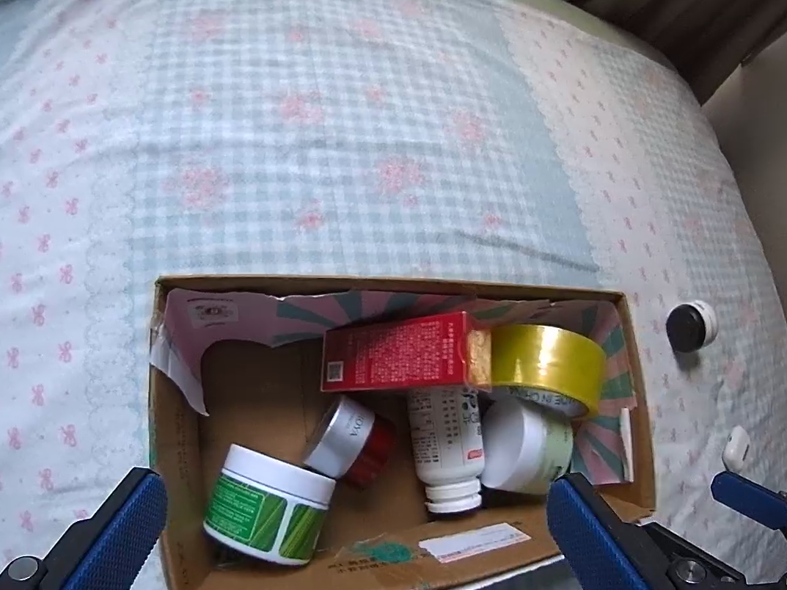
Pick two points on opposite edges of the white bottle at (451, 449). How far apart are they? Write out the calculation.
Actual size ≈ 4.7 cm
Opposite edges: (413, 454), (482, 445)
Apparent size = √((482 − 413)² + (454 − 445)²) = 70 px
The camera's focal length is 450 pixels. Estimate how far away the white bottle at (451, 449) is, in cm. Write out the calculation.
Distance from the camera = focal length × actual size ÷ apparent size = 450 × 4.7 ÷ 70 = 30.2 cm
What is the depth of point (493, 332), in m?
0.30
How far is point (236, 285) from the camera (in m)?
0.22
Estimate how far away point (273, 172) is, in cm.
34.0
